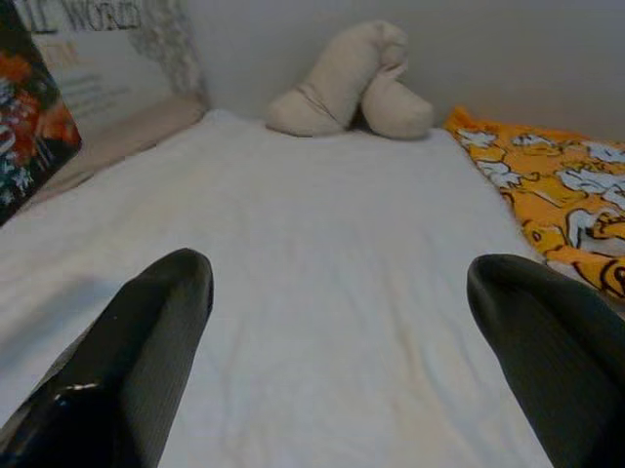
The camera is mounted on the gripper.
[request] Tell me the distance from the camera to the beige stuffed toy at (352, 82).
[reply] approx. 106.9 cm
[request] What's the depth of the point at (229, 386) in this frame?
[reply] approx. 35.2 cm
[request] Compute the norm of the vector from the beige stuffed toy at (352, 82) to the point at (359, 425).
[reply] approx. 93.4 cm
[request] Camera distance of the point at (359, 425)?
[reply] approx. 32.4 cm
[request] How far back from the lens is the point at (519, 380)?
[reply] approx. 8.2 cm
